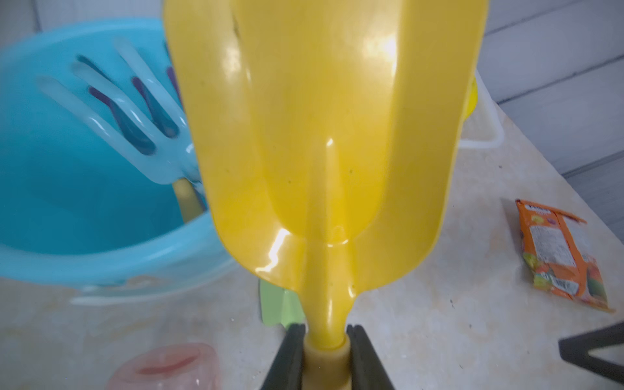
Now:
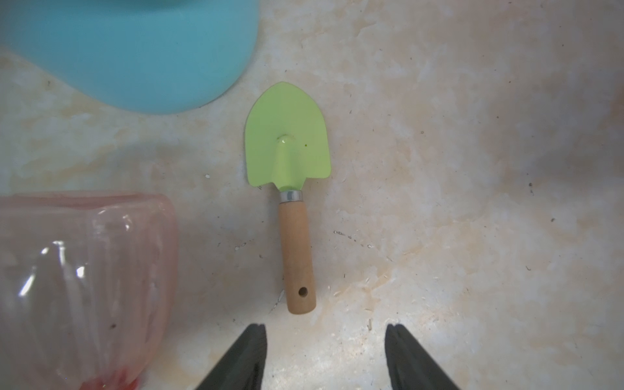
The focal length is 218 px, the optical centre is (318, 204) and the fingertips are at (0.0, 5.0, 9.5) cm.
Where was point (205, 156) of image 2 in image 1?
[231, 304]
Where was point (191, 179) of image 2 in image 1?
[221, 323]
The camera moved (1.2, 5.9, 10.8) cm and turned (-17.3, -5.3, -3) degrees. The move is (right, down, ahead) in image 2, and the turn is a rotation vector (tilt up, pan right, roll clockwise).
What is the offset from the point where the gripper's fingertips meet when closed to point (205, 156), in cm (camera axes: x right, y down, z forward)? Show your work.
In image 1: (231, 304)
Lens distortion: small, but non-square pixels can throw off triangulation
Depth by eye ≈ 18.0 cm
Right of the camera ≈ -9.3 cm
Down from the camera ≈ -3.8 cm
From the fingertips = (right, down, depth) - fingertips = (-9.3, -3.8, 18.0) - (0.0, 5.0, 9.5) = (-9.3, -8.8, 8.5) cm
Would closing now pinch that exact spot? no
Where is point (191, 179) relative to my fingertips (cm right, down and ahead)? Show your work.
In image 1: (221, 323)
Lens distortion: small, but non-square pixels can throw off triangulation
Depth by eye ≈ 17.6 cm
Right of the camera = (x - centre x) × depth / focal length = (191 - 318) × 17.6 / 218 = -10.3 cm
Down from the camera = (y - centre y) × depth / focal length = (179 - 204) × 17.6 / 218 = -2.0 cm
From the fingertips = (right, down, depth) - fingertips = (-10.3, -2.0, 17.6) - (0.0, 5.0, 9.5) = (-10.3, -7.0, 8.1) cm
Would closing now pinch that exact spot? no
